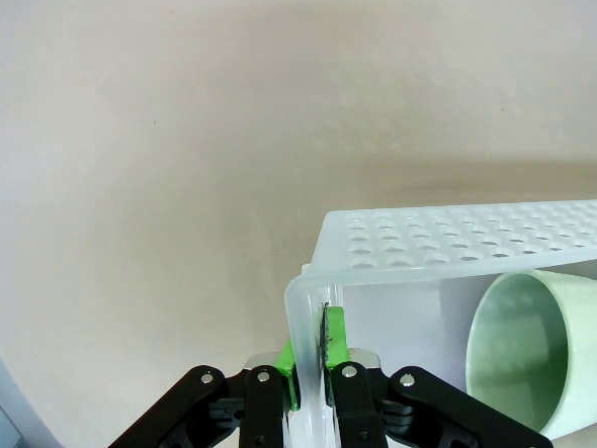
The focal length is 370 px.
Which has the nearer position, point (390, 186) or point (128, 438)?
point (128, 438)

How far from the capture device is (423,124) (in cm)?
16.4

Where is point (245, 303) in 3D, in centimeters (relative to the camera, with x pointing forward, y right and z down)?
(22.1, -3.3, 4.9)

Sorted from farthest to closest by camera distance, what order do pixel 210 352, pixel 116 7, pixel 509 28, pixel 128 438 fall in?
pixel 210 352 → pixel 116 7 → pixel 509 28 → pixel 128 438

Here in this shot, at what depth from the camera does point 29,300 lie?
270 millimetres

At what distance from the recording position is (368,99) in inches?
6.45

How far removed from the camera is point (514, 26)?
136 mm

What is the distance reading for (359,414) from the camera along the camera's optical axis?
0.081 m

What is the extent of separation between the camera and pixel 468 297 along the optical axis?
181 mm

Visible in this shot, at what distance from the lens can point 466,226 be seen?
128mm

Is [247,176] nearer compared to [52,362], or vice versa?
[247,176]

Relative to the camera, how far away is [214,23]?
0.160m

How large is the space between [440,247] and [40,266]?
0.294 m

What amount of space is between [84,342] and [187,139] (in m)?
0.216

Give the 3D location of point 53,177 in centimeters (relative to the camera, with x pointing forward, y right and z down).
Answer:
(21.1, -16.9, -3.2)

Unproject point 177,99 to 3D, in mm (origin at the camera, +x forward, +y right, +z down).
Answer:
(178, -64, -65)

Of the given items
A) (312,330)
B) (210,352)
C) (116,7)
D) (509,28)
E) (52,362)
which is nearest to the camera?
(312,330)

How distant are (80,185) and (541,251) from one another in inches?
9.77

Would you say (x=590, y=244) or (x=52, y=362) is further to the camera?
(x=52, y=362)

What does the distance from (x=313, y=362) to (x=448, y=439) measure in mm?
50

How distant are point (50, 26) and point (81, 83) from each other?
5.1 cm

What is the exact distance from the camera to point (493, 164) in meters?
0.164

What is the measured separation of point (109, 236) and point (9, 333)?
23.9 centimetres
